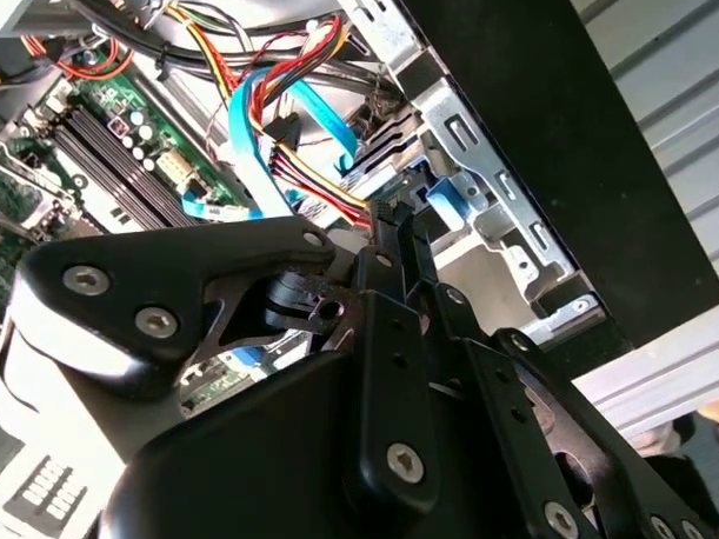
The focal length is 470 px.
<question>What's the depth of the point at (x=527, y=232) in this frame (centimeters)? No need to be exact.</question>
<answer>about 16 cm</answer>
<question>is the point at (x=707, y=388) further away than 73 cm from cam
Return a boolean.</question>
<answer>false</answer>
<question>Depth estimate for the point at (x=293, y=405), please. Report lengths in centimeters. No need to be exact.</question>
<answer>about 7 cm</answer>
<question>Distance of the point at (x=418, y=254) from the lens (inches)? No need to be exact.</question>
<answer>about 6 in</answer>
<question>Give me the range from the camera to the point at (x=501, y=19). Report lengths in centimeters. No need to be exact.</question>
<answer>about 12 cm</answer>
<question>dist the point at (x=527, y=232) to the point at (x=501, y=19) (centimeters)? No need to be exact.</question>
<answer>about 7 cm</answer>
